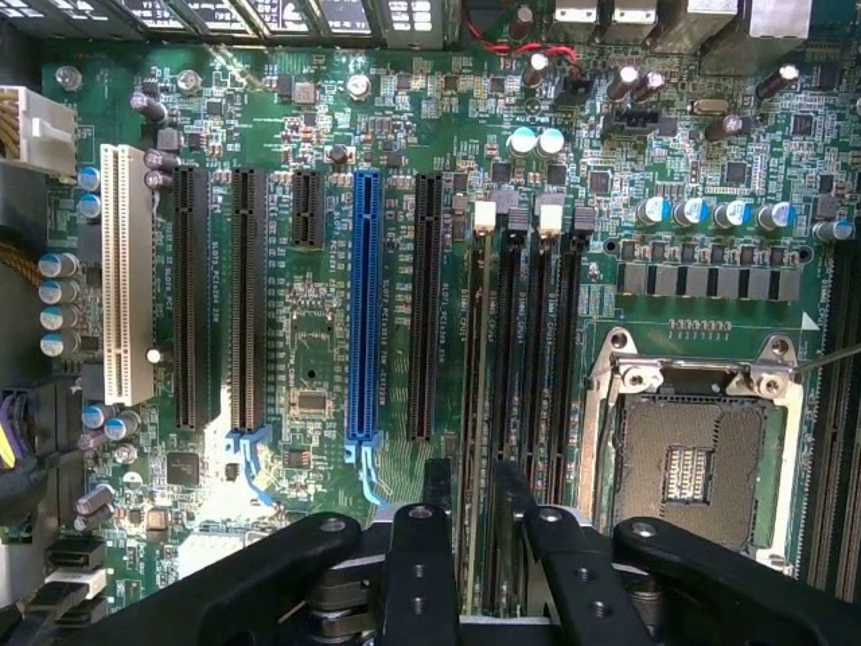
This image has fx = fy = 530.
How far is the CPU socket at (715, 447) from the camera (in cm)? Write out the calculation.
Real span: about 7.6 cm
Endpoints: (583, 437), (797, 454)
Apparent span = sqrt((797 - 583)^2 + (454 - 437)^2) = 215 px
Distance from the camera = focal length * real span / apparent span = 530 * 7.6 / 215 = 18.7 cm
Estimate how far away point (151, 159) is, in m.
0.169
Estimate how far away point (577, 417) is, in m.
0.185
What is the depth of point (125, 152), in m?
0.165
